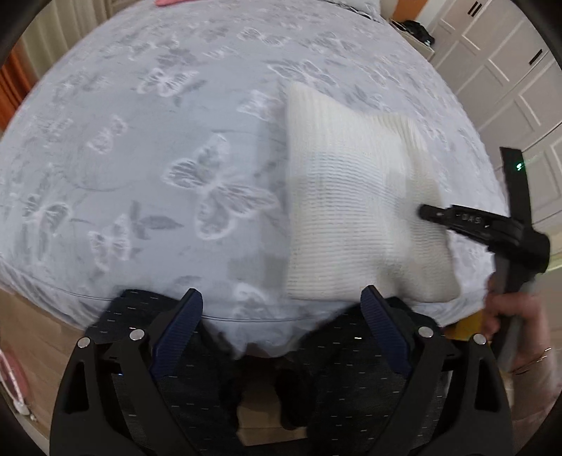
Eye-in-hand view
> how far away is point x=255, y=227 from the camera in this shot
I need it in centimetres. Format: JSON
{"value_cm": 24}
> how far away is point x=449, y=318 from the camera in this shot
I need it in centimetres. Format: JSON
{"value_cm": 28}
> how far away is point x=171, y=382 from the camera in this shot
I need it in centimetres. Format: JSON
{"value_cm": 14}
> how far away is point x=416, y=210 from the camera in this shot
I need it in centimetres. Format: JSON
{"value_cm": 23}
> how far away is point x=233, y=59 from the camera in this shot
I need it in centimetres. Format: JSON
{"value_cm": 33}
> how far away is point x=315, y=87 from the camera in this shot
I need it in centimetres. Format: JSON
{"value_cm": 34}
